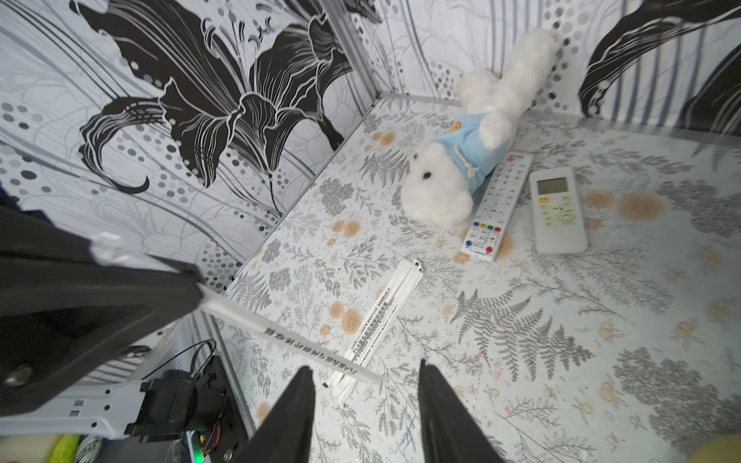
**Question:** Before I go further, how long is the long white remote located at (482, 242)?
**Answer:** 7.0 inches.

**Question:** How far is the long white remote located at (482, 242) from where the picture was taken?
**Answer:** 15.3 inches.

